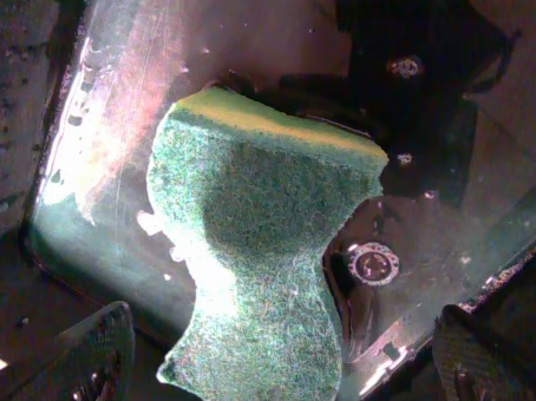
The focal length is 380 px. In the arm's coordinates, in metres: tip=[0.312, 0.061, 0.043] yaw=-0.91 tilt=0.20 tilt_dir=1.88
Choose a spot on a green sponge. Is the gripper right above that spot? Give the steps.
Green sponge: pixel (256, 248)
Going straight down, the gripper lands at: (295, 270)
Error right in the picture ≈ -0.012 m
Error up in the picture ≈ 0.008 m
Picture right, in the arm's axes = (cos(yaw), sin(yaw)) = (cos(-0.91), sin(-0.91)) = (0.614, -0.790)
Picture up, in the arm's axes = (-sin(yaw), cos(yaw)) = (0.790, 0.614)
Move = error right · picture right + error up · picture up = -0.012 · (0.614, -0.790) + 0.008 · (0.790, 0.614) = (-0.001, 0.014) m
Target = tip + move = (0.312, 0.061) + (-0.001, 0.014) = (0.311, 0.075) m
Length of the move = √((-0.001)² + 0.014²) = 0.014 m
Lined up (within 0.02 m)? 0.014 < 0.02, so yes
